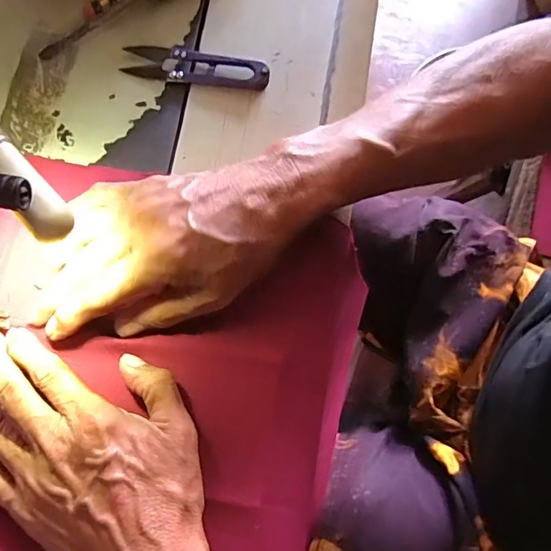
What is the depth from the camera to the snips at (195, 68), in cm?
31.7
